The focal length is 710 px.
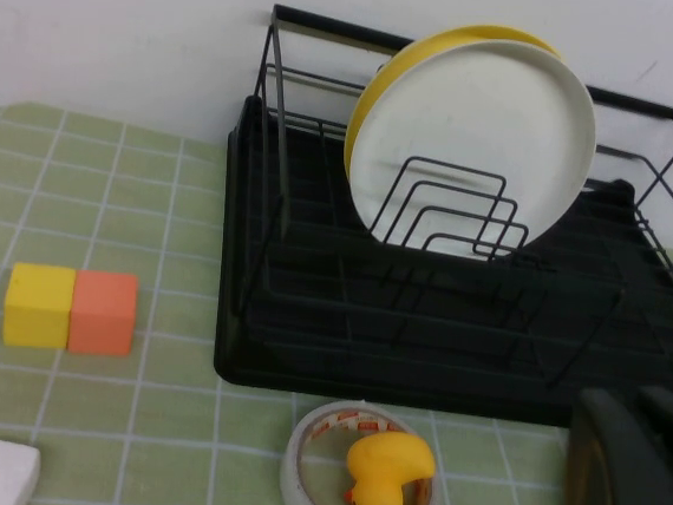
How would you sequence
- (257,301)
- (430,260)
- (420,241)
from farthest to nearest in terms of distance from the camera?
(420,241), (257,301), (430,260)

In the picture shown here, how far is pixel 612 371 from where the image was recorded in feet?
1.850

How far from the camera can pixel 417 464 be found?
0.417 meters

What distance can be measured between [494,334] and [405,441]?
165 millimetres

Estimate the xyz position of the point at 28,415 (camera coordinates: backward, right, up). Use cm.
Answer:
(-41.4, -17.6, -9.4)

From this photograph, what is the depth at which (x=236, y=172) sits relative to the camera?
0.635 meters

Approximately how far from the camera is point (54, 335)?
44.8cm

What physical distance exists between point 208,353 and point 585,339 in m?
0.314

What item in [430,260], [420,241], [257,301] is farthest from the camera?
[420,241]

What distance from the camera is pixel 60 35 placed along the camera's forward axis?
2.058ft

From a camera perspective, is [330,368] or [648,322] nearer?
[330,368]

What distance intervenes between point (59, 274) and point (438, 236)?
0.293 metres

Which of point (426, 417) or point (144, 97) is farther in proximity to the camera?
point (144, 97)

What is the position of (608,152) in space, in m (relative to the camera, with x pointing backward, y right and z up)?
(-0.737, 0.281, 0.103)

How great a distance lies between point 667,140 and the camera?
0.734 metres

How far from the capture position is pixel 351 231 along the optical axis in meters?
0.608

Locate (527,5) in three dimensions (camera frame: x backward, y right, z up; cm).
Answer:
(-62.9, 16.7, 21.7)

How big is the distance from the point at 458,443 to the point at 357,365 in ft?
0.294

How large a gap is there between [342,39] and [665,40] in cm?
29.8

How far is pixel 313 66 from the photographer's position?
0.663 meters

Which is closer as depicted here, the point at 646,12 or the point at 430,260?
the point at 430,260

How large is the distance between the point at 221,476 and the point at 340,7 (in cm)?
40.6

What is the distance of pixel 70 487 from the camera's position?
38.9 centimetres
